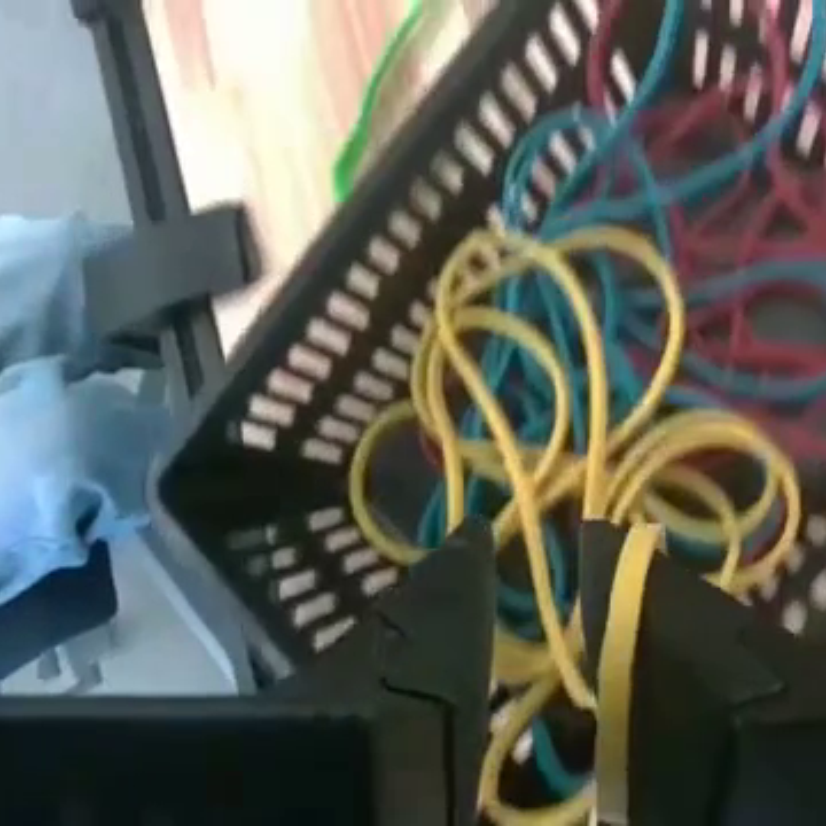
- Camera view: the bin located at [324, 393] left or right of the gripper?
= left
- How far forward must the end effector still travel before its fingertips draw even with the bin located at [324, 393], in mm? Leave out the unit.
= 64
